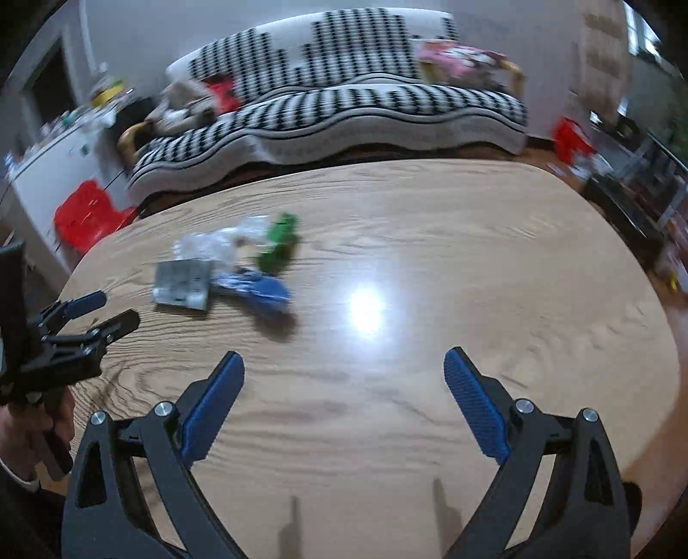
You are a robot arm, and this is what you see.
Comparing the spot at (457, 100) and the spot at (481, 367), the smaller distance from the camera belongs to the spot at (481, 367).
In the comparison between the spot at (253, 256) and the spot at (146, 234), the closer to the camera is the spot at (253, 256).
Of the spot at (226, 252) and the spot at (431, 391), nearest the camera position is the spot at (431, 391).
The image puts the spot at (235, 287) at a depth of 0.252 m.
